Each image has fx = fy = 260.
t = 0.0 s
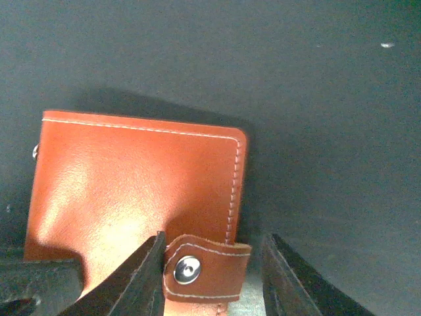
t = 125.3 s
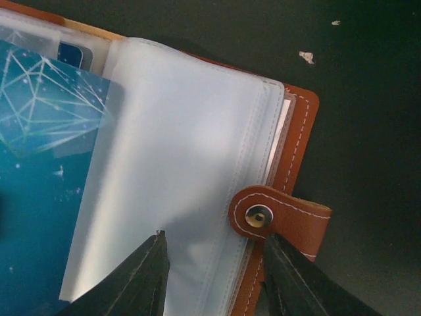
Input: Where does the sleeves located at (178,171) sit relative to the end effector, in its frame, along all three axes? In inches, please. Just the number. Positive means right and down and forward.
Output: -0.5, -1.1, 0.4
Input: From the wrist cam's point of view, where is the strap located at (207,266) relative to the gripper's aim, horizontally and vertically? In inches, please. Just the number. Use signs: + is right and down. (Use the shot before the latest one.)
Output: -0.1, 0.1
